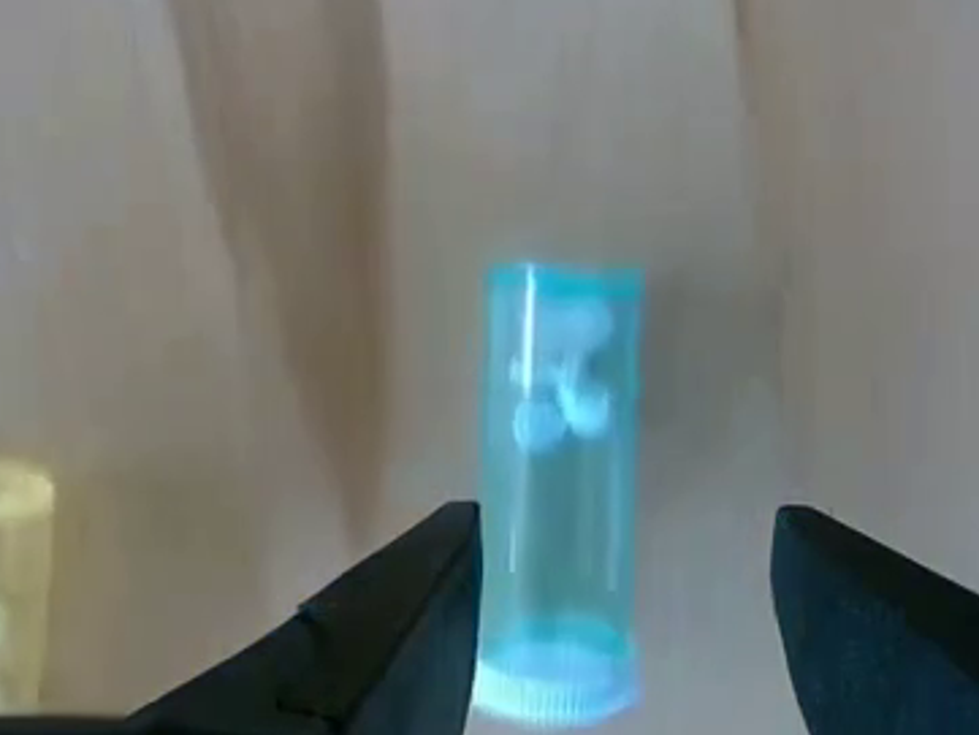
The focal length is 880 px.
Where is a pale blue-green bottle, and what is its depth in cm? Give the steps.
Pixel: (560, 489)
Opposite edges: (556, 725), (562, 267)
Size in the image = √((562 - 556)² + (725 - 267)²) = 458 px
True size ≈ 6.8 cm
Depth = focal length · true size / size in the image = 880 · 6.8 / 458 = 13.1 cm
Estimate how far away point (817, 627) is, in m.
0.092
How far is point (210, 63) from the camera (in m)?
0.128
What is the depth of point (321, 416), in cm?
13.9
